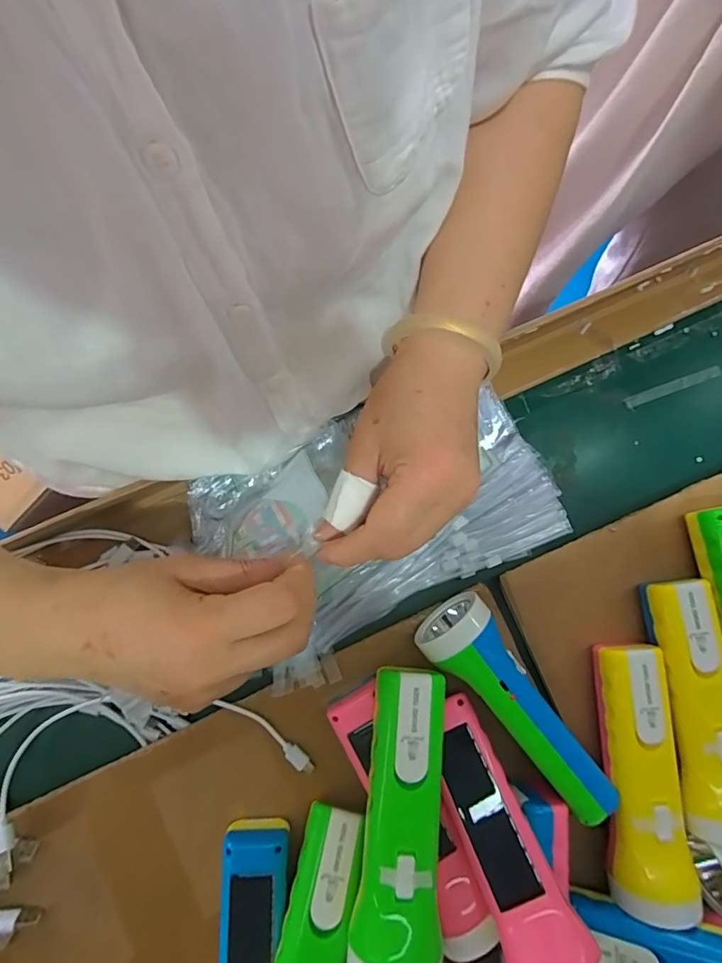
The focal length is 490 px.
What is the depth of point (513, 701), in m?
0.304
